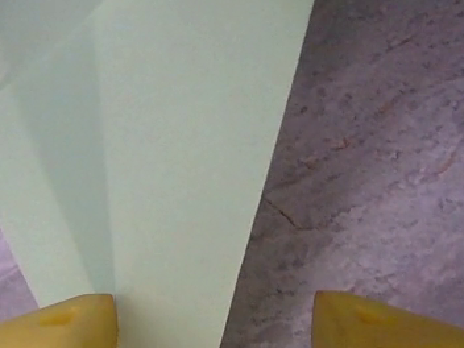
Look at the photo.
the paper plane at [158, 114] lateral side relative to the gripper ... left
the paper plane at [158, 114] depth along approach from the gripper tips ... 2 cm
